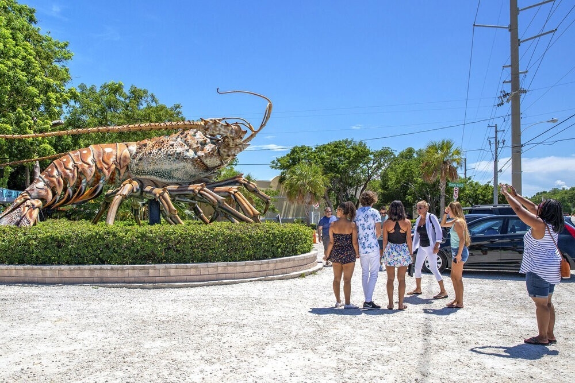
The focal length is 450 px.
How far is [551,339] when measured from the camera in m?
5.00

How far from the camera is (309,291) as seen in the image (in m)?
8.12

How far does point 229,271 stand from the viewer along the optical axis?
29.2 ft

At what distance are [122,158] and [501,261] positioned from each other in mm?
9406

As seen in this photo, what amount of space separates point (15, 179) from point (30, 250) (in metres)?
21.7

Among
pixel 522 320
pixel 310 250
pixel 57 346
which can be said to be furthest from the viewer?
pixel 310 250

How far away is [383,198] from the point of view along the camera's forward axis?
170 feet

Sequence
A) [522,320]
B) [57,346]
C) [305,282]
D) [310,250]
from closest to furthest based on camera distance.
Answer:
[57,346]
[522,320]
[305,282]
[310,250]

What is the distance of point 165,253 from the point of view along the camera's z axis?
29.2 feet

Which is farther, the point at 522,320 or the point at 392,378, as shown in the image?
the point at 522,320

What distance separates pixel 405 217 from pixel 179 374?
13.3 ft

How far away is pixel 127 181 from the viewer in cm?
1106

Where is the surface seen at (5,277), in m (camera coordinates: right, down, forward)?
(-5.42, 1.66, 8.66)

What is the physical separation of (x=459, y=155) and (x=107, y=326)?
27.8 m

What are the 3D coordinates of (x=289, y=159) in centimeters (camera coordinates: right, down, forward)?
(19, -305, 4341)

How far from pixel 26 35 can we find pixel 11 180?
10049mm

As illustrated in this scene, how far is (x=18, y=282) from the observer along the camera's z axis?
8.62m

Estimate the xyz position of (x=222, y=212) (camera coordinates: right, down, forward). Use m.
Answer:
(-1.61, 0.51, 11.14)

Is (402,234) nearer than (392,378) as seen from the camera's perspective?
No

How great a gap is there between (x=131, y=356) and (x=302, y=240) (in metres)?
6.22

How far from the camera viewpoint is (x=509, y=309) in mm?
6684

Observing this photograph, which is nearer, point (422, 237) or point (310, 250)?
point (422, 237)

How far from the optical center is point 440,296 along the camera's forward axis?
755cm
